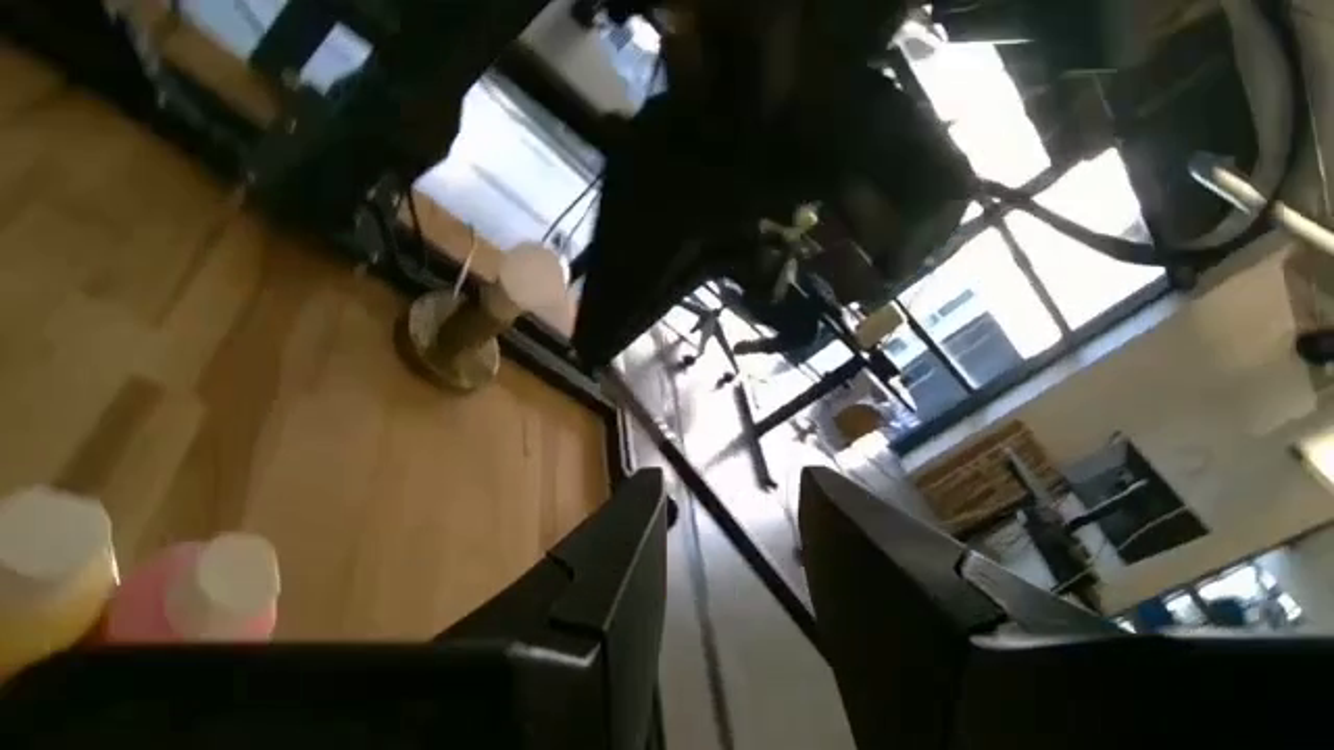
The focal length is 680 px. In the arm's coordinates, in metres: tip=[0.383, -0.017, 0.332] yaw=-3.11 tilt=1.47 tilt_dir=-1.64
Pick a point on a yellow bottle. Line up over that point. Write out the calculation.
Yellow bottle: at (57, 559)
Going straight down, the gripper lands: below the image
Error right in the image ≈ -0.085 m
Error up in the image ≈ 0.047 m
Image right, in the arm's axes = (cos(yaw), sin(yaw)) = (cos(-3.11), sin(-3.11)) = (-1.000, -0.032)
Image up, in the arm's axes = (-sin(yaw), cos(yaw)) = (0.032, -1.000)
Move = error right × image right + error up × image up = -0.085 × (-1.000, -0.032) + 0.047 × (0.032, -1.000) = (0.087, -0.044) m
Goal = tip + move = (0.383, -0.017) + (0.087, -0.044) = (0.470, -0.061) m
Distance to move = √(0.087² + (-0.044)²) = 0.097 m
Already lined up (within 0.02 m)? 0.097 ≥ 0.02, so no
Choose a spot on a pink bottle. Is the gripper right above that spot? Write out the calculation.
Pink bottle: at (196, 596)
Going straight down, the gripper lands: below the image
Error right in the image ≈ -0.051 m
Error up in the image ≈ 0.059 m
Image right, in the arm's axes = (cos(yaw), sin(yaw)) = (cos(-3.11), sin(-3.11)) = (-1.000, -0.032)
Image up, in the arm's axes = (-sin(yaw), cos(yaw)) = (0.032, -1.000)
Move = error right × image right + error up × image up = -0.051 × (-1.000, -0.032) + 0.059 × (0.032, -1.000) = (0.053, -0.057) m
Goal = tip + move = (0.383, -0.017) + (0.053, -0.057) = (0.436, -0.074) m
Distance to move = √(0.053² + (-0.057)²) = 0.078 m
Lined up (within 0.02 m)? 0.078 ≥ 0.02, so no
